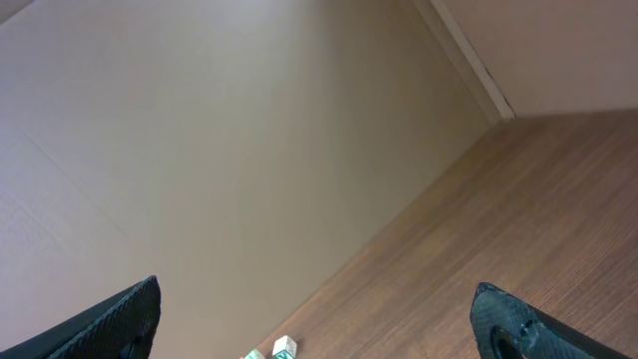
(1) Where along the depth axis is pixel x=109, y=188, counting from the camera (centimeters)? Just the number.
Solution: 59.8
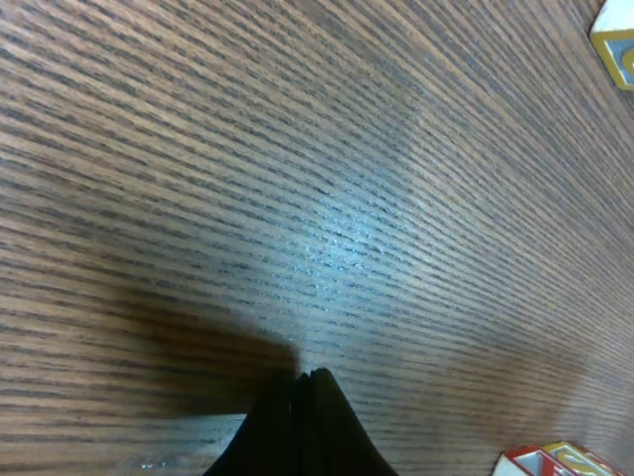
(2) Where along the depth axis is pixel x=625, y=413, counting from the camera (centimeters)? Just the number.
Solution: 24.7
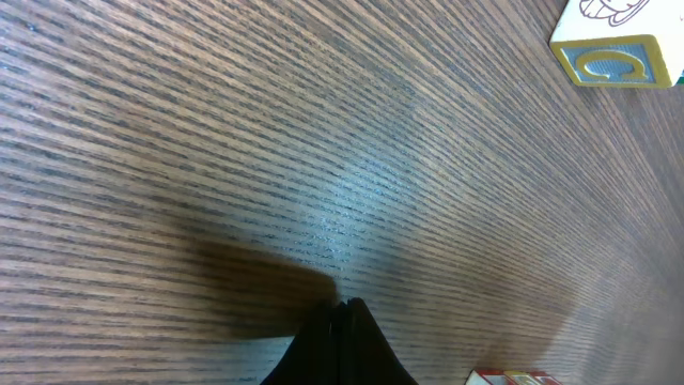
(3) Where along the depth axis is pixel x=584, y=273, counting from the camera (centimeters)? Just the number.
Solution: 19.5
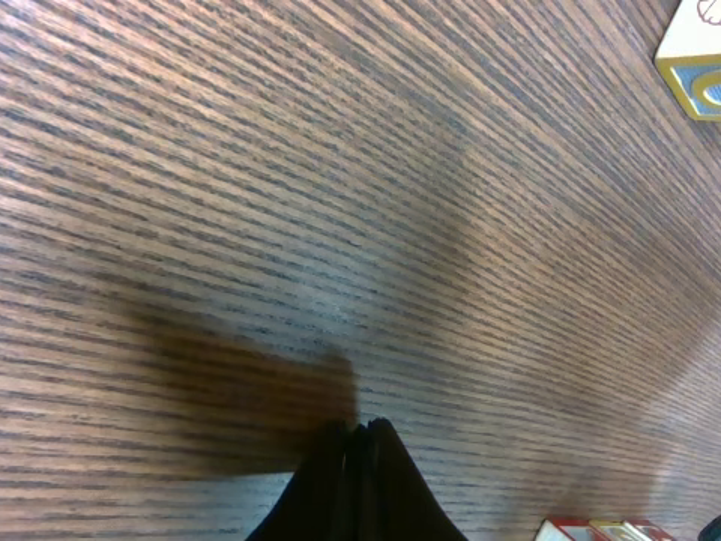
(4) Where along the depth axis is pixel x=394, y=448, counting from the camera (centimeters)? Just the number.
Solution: 7.8
